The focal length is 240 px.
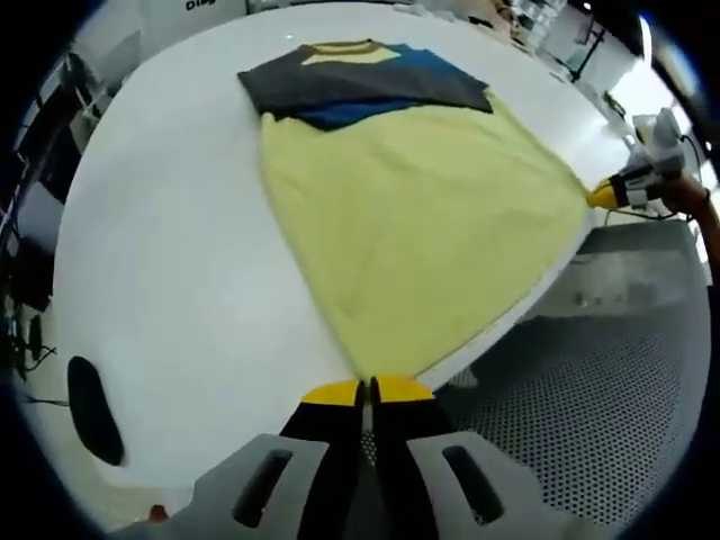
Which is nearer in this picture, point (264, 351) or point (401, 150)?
point (264, 351)

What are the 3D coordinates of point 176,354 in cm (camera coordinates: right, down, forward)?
(-12.3, 5.5, 11.1)

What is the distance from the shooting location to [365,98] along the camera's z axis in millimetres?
195

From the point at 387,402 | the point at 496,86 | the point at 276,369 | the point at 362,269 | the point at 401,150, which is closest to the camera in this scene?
the point at 387,402

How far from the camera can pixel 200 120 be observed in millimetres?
176

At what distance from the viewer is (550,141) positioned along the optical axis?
251 mm

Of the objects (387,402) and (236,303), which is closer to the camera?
(387,402)

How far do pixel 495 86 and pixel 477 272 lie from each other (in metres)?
0.389

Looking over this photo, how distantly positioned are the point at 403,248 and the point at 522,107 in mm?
384

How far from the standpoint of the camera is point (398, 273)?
0.147 m

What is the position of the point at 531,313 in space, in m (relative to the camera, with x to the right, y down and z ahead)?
(0.137, 0.036, 0.160)

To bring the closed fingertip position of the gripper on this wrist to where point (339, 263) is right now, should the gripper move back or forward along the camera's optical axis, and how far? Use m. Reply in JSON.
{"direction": "forward", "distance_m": 0.020}

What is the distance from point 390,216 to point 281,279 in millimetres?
82

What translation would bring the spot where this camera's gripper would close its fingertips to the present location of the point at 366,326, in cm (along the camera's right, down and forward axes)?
(0.3, -1.8, 1.1)

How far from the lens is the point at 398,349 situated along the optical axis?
133 millimetres

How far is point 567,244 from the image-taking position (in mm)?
183

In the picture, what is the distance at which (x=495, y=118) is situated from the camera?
23.0 centimetres

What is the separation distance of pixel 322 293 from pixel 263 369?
0.188ft

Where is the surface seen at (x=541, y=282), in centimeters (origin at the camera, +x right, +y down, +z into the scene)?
(14.9, 1.1, 16.2)

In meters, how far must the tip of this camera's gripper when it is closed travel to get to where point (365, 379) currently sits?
0.012

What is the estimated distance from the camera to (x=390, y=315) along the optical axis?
5.46 inches

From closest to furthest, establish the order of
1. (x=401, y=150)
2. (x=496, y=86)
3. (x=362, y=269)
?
(x=362, y=269) → (x=401, y=150) → (x=496, y=86)

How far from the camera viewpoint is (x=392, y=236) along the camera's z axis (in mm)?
154

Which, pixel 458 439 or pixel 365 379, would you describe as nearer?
pixel 458 439

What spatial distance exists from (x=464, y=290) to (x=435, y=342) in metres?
0.040

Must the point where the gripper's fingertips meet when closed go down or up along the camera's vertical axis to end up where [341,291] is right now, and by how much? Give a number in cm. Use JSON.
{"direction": "up", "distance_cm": 3.7}

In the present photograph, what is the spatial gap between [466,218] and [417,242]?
0.157ft
